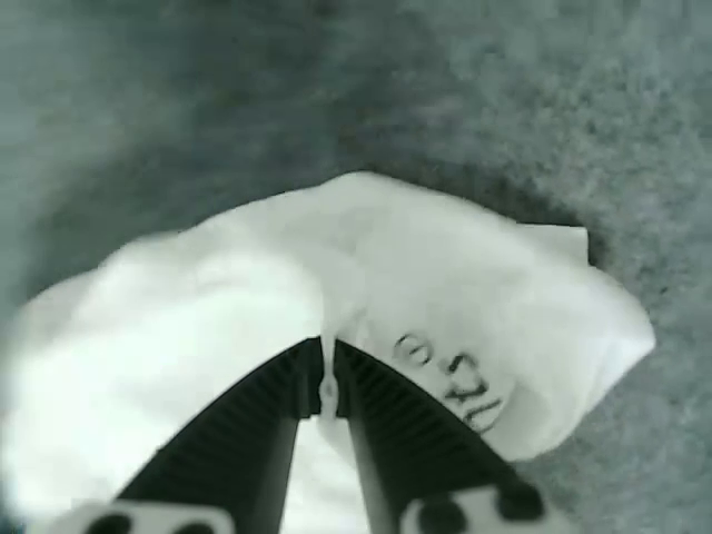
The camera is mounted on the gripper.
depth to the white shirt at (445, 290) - 5.6 inches
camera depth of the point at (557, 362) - 5.7 inches
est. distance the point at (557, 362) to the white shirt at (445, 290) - 1.5 inches
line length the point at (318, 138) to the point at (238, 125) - 0.9 inches
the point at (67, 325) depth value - 5.5 inches
